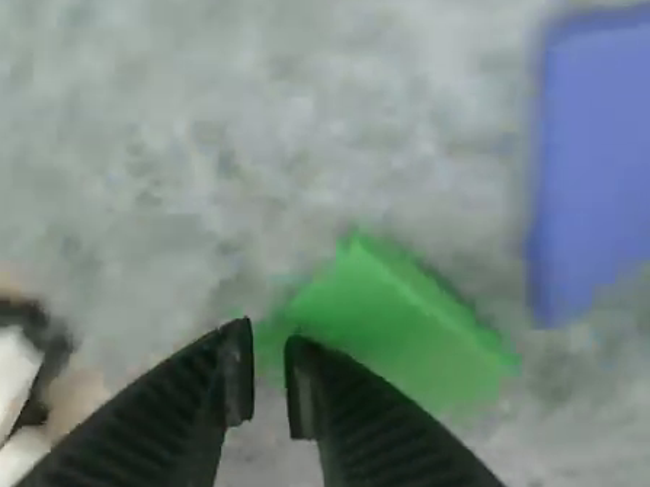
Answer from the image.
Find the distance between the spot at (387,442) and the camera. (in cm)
9.6 cm
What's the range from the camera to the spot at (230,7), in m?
0.090 m
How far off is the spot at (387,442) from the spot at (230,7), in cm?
6.5 cm
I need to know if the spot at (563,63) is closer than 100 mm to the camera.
yes
